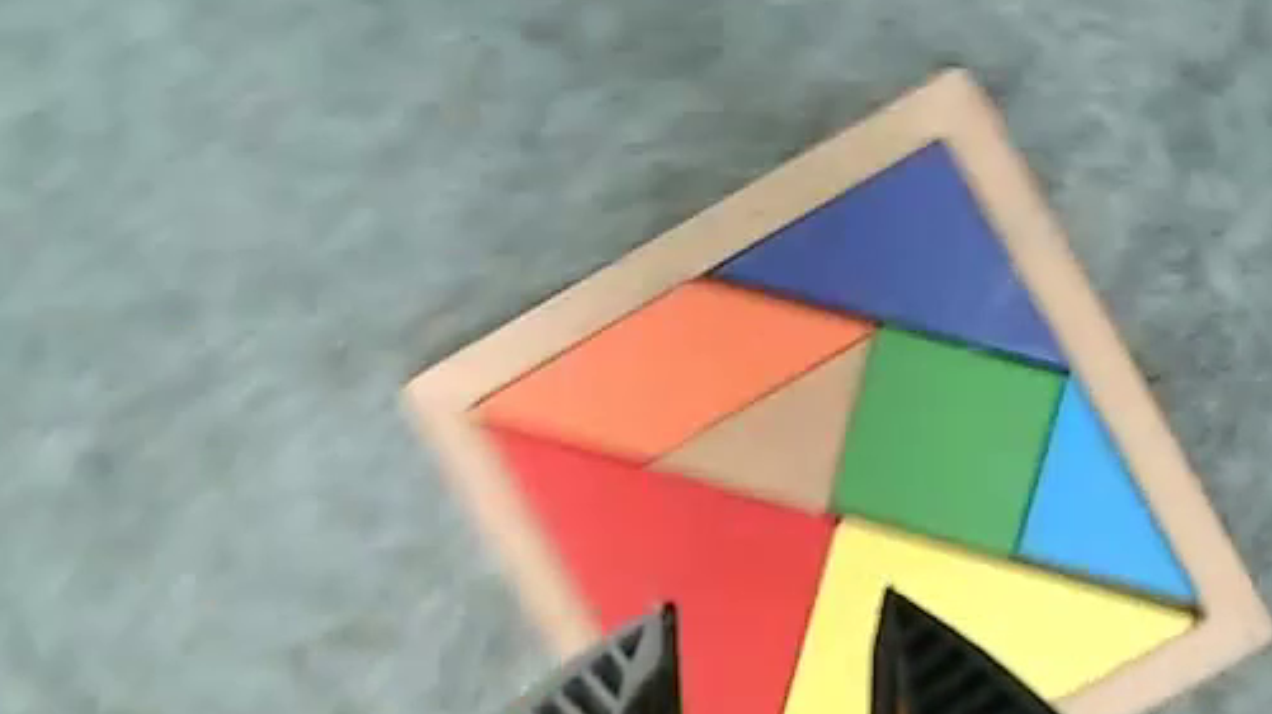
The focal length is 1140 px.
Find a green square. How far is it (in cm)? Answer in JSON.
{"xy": [948, 440], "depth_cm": 21.3}
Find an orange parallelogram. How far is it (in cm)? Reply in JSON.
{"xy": [676, 364], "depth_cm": 21.4}
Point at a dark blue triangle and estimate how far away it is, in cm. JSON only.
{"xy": [907, 252], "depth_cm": 21.3}
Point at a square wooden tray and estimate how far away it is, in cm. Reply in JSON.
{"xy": [437, 405], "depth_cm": 21.6}
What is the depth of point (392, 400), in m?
0.23
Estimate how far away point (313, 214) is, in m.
0.22
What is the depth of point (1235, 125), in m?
0.22
